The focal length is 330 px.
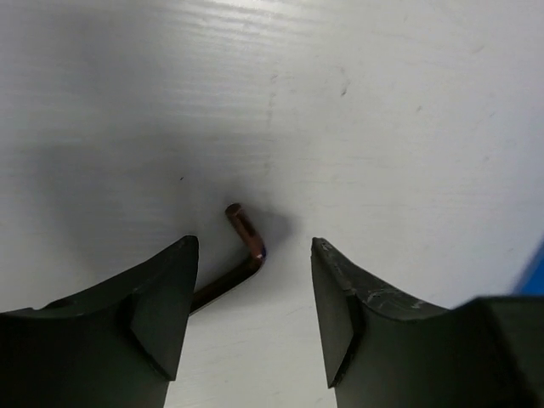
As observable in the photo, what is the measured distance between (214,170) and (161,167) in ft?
0.069

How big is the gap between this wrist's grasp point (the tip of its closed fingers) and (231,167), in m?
0.036

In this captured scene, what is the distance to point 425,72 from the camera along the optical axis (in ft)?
0.488

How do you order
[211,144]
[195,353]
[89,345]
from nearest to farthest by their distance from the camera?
1. [89,345]
2. [211,144]
3. [195,353]

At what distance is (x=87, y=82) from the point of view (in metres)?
0.108

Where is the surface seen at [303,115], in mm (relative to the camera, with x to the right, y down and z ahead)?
(16, -38, 139)

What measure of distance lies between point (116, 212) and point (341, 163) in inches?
3.99

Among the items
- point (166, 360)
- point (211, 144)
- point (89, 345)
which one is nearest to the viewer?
point (89, 345)

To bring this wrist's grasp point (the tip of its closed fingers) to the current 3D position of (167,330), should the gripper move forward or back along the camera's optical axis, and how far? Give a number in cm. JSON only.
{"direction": "back", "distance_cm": 4.4}

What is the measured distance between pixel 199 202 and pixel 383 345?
101 mm

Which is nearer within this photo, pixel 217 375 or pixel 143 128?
pixel 143 128

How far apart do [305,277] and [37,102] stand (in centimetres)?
14.7

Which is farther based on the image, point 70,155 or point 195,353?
point 195,353

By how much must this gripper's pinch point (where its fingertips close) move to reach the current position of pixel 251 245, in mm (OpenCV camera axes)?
(-1, 1, 7)

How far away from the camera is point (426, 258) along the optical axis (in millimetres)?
220

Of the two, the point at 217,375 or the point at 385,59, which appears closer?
the point at 385,59

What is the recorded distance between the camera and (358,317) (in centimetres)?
7.4

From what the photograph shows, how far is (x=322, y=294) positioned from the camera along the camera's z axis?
12.0 centimetres

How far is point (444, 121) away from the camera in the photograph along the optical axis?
6.57 inches

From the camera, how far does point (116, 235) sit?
0.138m

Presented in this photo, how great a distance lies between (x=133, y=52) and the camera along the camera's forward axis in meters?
0.108

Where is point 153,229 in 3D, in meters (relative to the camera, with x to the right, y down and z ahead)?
(-0.048, 0.010, 0.142)

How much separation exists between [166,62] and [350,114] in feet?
0.260

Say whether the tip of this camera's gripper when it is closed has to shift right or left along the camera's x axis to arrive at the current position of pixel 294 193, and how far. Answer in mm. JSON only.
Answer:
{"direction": "right", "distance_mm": 19}

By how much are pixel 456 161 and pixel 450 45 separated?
6.4 centimetres

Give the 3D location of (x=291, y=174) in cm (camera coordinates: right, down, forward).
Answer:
(1.2, -1.5, 15.2)

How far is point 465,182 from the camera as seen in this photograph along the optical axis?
19.5cm
